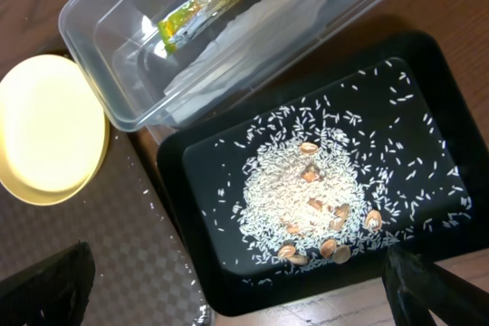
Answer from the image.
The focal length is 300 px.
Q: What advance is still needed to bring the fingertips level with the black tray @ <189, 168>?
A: 22.3 centimeters
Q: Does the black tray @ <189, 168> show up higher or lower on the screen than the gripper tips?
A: higher
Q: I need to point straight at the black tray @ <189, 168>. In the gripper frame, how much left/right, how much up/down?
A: 5.2 centimeters to the left, then 7.2 centimeters down
